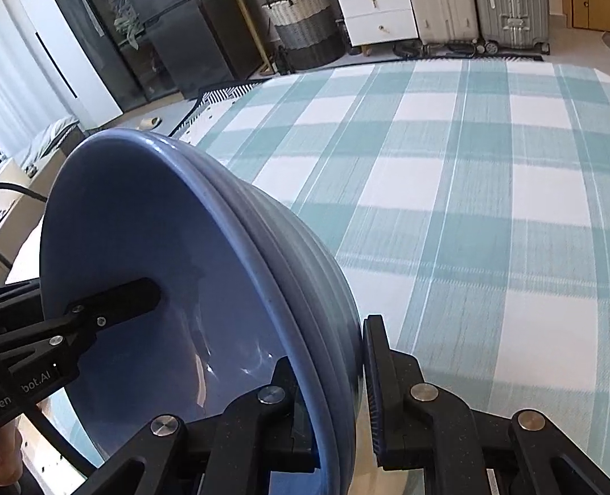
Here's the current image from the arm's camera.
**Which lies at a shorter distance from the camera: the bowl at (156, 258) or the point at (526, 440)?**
The point at (526, 440)

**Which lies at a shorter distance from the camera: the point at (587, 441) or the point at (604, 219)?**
The point at (587, 441)

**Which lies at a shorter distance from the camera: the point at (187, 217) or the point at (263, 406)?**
The point at (263, 406)

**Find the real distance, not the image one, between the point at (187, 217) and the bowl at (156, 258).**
3.2 centimeters

